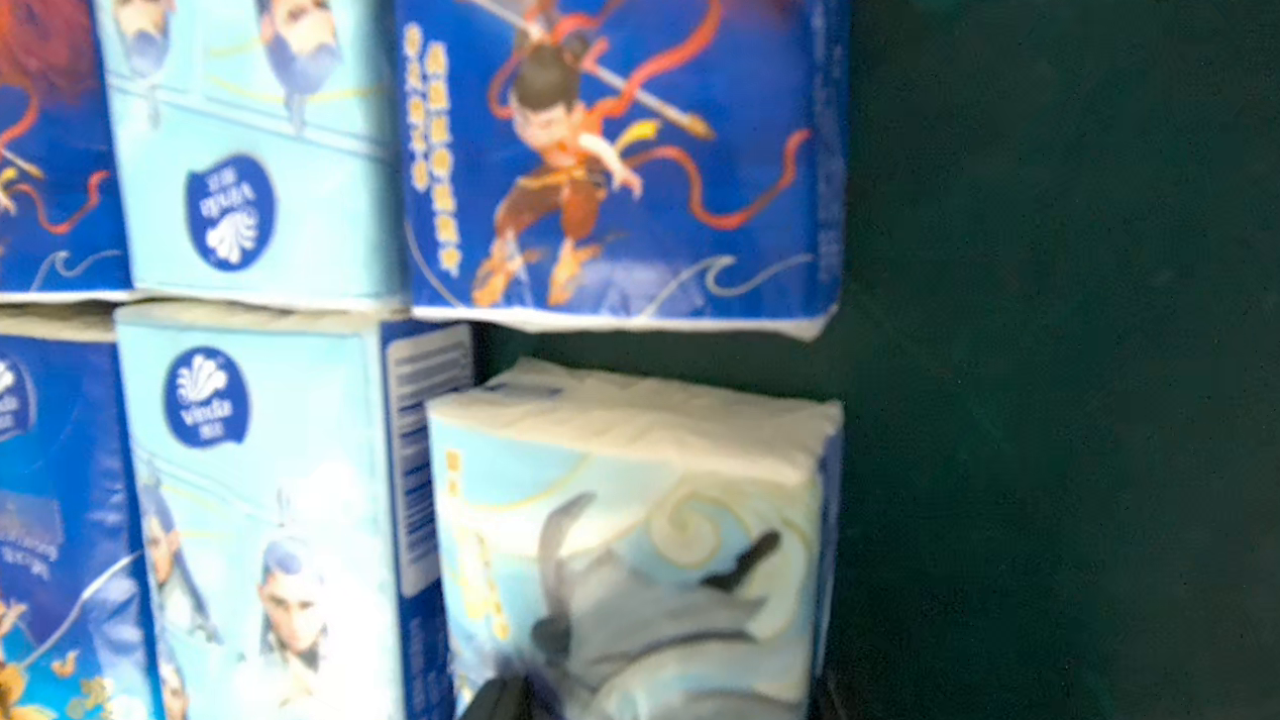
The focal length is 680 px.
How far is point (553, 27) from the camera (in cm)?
7.2
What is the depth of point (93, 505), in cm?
11.4
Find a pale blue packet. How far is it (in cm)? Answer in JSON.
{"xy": [645, 542], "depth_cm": 7.9}
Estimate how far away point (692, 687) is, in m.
0.079
